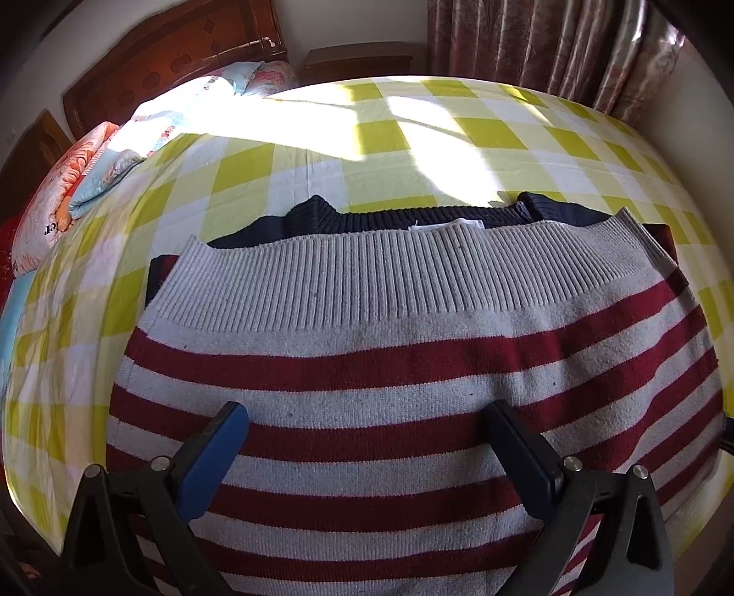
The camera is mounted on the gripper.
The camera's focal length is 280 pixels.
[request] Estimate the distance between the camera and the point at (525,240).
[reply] 14.1 centimeters
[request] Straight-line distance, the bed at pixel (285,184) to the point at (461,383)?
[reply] 17.9 centimeters
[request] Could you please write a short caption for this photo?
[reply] A gripper reaches toward a striped sweater folded on a sunlit bed.
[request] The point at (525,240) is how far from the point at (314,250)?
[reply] 12.2 centimeters
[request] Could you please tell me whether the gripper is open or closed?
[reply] It is open.
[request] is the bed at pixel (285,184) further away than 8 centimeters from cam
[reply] yep
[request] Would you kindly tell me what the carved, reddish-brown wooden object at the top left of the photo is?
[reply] It is the headboard of a bed.
